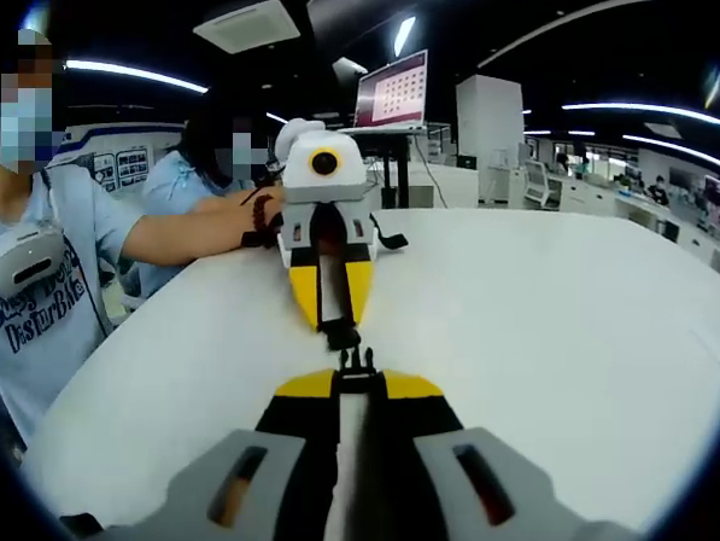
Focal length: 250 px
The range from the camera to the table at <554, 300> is 18 cm.
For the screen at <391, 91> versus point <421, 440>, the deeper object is the screen at <391, 91>.
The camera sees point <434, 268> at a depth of 26 cm.
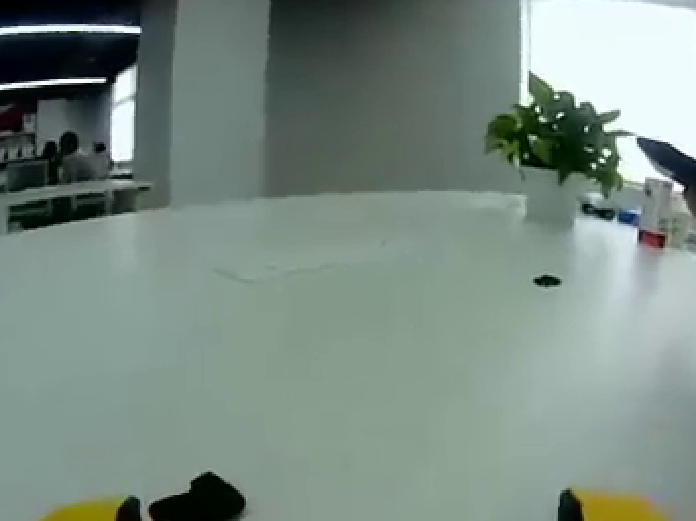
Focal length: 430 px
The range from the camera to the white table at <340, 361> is 24 cm.
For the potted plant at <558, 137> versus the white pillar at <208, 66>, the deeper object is the white pillar.
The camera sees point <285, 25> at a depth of 335 cm.
